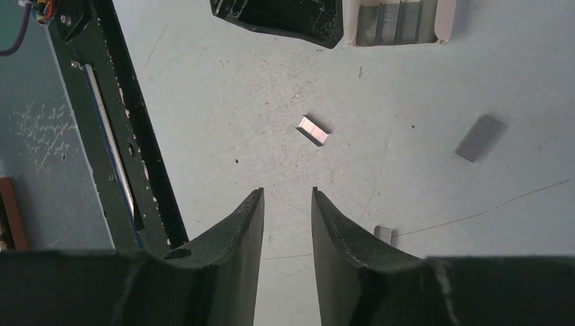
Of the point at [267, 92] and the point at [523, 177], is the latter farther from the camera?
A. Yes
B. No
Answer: B
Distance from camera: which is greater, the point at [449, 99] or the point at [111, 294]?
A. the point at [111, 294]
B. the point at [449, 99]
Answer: B
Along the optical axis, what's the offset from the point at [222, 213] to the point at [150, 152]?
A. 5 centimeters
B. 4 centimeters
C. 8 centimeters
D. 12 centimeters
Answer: A
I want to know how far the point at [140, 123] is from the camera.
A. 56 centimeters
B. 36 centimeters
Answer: B
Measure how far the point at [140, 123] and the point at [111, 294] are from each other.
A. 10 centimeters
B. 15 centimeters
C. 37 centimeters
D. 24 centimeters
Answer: C
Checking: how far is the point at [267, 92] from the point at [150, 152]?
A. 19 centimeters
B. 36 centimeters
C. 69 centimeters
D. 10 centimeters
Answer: A
